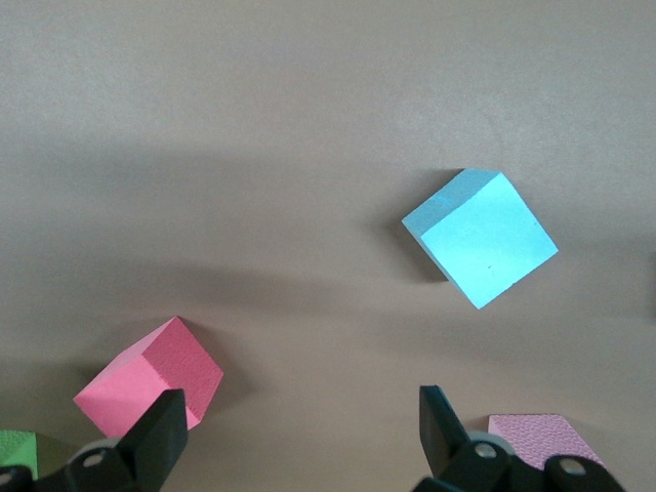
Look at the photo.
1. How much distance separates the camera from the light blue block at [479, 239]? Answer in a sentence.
The light blue block at [479, 239] is at a depth of 0.232 meters.
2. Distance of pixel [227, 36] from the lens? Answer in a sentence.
Pixel [227, 36] lies at roughly 0.257 meters from the camera.
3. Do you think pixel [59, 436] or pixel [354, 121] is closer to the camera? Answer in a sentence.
The nearer to the camera, of pixel [59, 436] and pixel [354, 121], is pixel [354, 121].
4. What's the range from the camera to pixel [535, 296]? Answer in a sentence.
The camera sees pixel [535, 296] at a depth of 0.301 meters.
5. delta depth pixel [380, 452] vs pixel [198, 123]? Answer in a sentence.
Taking pixel [198, 123] as the reference, pixel [380, 452] is farther away by 0.064 meters.
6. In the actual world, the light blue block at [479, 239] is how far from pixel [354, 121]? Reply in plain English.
Straight-line distance, the light blue block at [479, 239] to pixel [354, 121]: 0.115 meters.
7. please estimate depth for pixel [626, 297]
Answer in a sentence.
The image puts pixel [626, 297] at a depth of 0.302 meters.
